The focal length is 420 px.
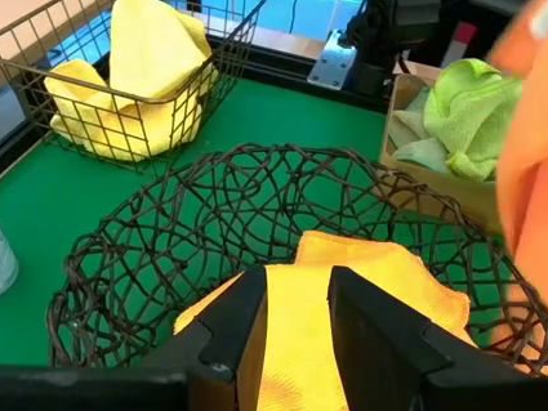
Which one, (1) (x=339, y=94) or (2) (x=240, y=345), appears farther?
(1) (x=339, y=94)

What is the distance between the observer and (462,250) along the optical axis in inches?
13.54

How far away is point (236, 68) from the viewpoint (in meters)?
0.631

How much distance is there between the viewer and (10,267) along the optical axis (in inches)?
13.87

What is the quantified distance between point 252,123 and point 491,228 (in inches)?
12.31

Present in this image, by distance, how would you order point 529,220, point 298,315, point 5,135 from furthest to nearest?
point 5,135, point 529,220, point 298,315

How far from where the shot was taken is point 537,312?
28.2cm

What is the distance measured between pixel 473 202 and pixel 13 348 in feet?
1.479

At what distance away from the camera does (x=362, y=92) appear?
1.974ft

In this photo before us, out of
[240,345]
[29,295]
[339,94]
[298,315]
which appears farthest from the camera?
[339,94]

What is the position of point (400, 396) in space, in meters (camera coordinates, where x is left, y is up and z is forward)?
(-0.019, -0.029, 0.064)

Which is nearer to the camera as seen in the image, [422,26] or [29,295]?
[29,295]

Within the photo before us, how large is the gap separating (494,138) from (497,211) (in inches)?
3.13

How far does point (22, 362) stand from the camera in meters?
0.315

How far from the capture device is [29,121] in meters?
0.498

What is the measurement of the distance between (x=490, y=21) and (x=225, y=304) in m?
0.923

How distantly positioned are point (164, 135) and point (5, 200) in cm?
18.2

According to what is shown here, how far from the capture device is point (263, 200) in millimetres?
459

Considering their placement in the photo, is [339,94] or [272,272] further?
[339,94]

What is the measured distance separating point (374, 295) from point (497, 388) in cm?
4.4

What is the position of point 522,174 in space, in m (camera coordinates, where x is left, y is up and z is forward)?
(-0.164, 0.020, 0.286)

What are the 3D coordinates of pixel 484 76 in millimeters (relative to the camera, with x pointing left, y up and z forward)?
(-242, 149, 499)

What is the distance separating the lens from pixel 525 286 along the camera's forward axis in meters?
0.292
